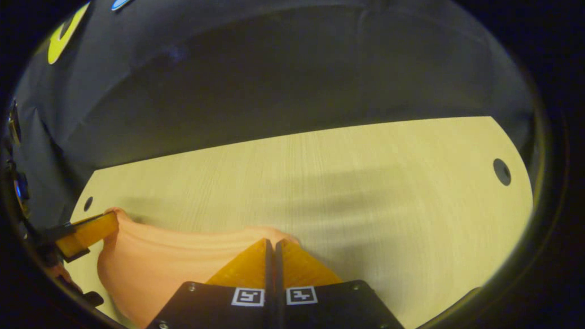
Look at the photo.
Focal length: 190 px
Now find how far the spot at (245,84) is from the spot at (366,170). (Unit: inches) Tell me briefly. Estimated: 8.1 inches.
What distance is the spot at (245,84) from the camera at, in inches? Tell me briefly. 8.8 inches from the camera.
Guess how far the spot at (253,40) is from the lens. (Unit: inches) Tell me briefly. About 6.8 inches.
Does the spot at (220,113) appear closer to the camera than the spot at (380,198) in this picture? True or false? False.
What's the additional depth of the spot at (175,187) compared with the spot at (201,75), in inches? Tell me briefly. About 1.8 inches.
Camera-to-spot at (366,170) range, in inches? Tell me briefly. 8.4 inches, roughly.
I'm wondering how far the spot at (175,187) is from the spot at (220,113). (Unit: inches) Tell me briefly. approx 6.1 inches
